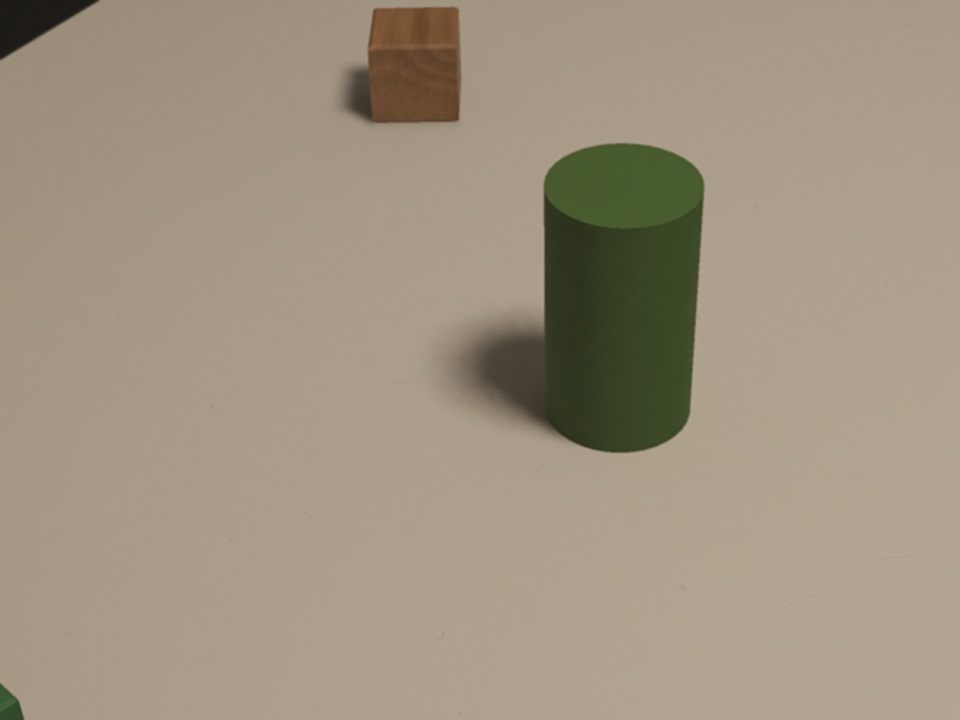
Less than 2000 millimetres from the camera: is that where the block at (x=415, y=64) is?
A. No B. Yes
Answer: B
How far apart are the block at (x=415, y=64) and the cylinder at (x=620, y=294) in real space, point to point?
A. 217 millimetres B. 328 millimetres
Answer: A
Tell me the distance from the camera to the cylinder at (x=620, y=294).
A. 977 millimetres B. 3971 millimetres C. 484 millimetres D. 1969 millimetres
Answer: C
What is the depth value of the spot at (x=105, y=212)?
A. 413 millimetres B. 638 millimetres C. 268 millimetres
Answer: B
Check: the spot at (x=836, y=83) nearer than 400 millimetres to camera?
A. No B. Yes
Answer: A
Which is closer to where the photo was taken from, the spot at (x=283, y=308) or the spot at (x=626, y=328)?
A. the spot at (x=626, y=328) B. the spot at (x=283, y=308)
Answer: A
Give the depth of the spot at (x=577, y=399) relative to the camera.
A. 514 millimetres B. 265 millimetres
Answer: A
